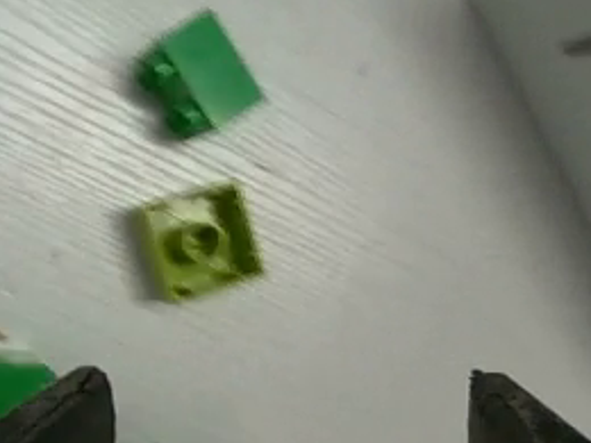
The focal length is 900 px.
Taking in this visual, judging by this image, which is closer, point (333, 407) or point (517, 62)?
point (333, 407)

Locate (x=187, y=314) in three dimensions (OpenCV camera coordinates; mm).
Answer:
(-36, 31, 298)

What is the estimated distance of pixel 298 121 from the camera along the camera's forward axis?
1.029 ft

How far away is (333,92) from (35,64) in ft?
0.33

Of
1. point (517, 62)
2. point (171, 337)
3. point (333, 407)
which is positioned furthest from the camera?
point (517, 62)

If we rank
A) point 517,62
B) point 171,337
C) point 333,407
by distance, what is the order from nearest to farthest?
1. point 171,337
2. point 333,407
3. point 517,62

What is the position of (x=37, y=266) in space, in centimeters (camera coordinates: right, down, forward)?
(-8.0, 1.4, 28.0)

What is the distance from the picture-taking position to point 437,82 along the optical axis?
0.33 metres

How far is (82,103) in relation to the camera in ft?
0.94

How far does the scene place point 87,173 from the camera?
0.29m

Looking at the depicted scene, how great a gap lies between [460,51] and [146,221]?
0.14 meters

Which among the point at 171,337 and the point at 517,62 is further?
the point at 517,62

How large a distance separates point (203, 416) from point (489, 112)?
157 millimetres

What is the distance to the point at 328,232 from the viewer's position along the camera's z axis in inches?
12.48

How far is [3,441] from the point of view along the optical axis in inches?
4.19

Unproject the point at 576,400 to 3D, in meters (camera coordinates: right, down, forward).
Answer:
(0.115, 0.073, 0.356)

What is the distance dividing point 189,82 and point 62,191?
5.5 centimetres

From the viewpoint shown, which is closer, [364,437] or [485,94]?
[364,437]

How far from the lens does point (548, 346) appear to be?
13.84 inches

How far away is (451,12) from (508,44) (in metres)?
0.02

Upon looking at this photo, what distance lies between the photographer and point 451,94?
337mm

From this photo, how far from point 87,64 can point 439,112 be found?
12.8 cm

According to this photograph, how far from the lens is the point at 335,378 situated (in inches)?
12.47
